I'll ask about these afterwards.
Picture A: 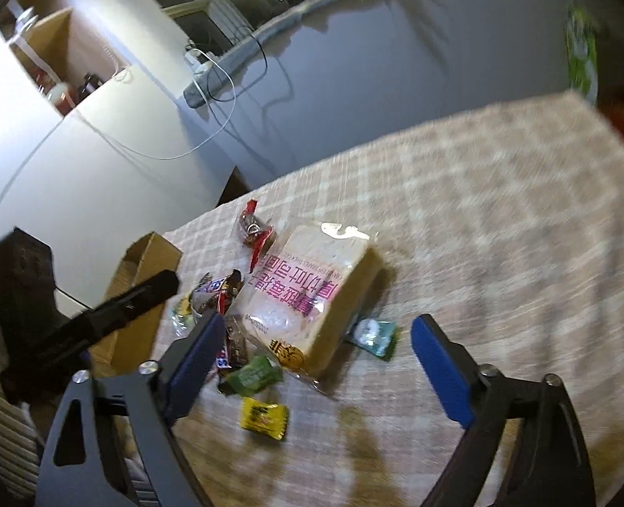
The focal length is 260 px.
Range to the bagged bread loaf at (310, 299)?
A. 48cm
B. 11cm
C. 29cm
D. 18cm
D
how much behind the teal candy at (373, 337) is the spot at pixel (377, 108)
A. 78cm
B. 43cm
B
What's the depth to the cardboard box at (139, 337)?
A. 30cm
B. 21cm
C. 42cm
A
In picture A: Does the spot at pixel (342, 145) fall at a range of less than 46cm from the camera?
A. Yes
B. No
B
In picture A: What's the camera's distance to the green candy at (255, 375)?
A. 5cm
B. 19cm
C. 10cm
B
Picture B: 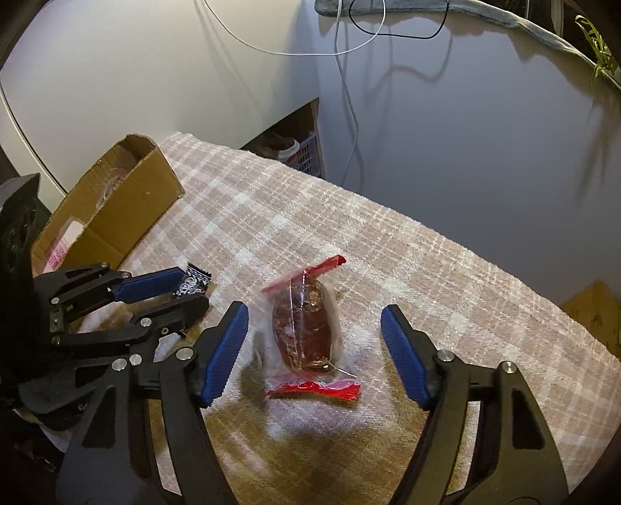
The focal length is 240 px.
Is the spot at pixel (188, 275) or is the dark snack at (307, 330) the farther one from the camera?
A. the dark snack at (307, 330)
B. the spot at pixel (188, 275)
B
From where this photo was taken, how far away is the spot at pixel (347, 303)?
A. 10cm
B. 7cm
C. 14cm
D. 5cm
C
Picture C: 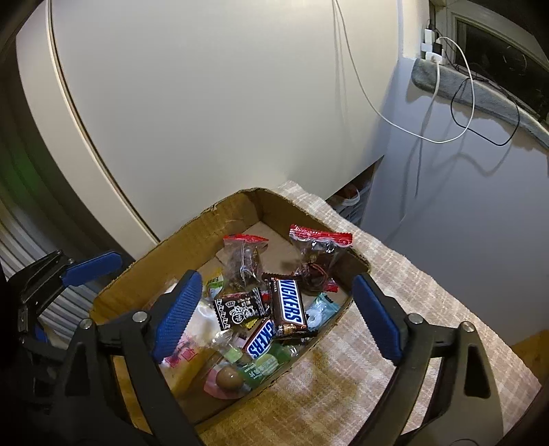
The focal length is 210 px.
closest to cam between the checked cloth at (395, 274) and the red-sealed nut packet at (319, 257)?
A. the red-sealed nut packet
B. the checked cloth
A
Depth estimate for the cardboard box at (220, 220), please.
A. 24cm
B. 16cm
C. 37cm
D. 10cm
A
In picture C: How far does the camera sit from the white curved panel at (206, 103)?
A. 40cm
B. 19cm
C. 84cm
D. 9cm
B
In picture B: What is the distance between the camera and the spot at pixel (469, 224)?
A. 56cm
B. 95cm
A
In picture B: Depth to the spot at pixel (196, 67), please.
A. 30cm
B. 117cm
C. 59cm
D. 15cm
A
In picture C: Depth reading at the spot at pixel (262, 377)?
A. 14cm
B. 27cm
A
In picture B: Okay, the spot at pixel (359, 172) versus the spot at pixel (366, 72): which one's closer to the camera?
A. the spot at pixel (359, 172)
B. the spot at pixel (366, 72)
B
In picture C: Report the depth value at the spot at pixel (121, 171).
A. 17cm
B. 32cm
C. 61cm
A
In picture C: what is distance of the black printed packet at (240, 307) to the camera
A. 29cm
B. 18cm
B
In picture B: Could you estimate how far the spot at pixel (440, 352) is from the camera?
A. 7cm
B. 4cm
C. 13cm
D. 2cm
A
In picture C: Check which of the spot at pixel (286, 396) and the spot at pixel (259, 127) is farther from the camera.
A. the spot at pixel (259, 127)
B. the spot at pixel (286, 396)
A
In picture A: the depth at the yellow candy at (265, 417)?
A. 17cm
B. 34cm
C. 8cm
A
